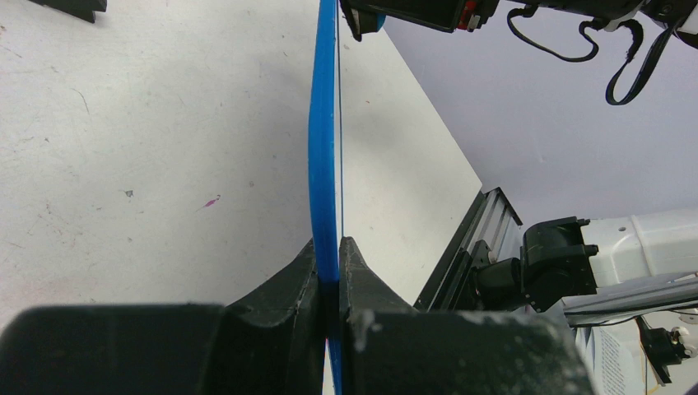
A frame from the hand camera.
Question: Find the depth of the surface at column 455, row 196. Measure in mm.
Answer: The surface at column 455, row 196 has a depth from the camera of 577 millimeters.

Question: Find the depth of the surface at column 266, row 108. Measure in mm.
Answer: The surface at column 266, row 108 has a depth from the camera of 351 millimeters.

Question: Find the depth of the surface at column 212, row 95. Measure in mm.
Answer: The surface at column 212, row 95 has a depth from the camera of 310 millimeters.

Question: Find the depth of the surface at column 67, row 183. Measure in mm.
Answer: The surface at column 67, row 183 has a depth from the camera of 205 millimeters.

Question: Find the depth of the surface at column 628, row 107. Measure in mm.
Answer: The surface at column 628, row 107 has a depth from the camera of 565 millimeters.

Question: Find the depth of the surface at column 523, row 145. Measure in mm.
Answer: The surface at column 523, row 145 has a depth from the camera of 667 millimeters.

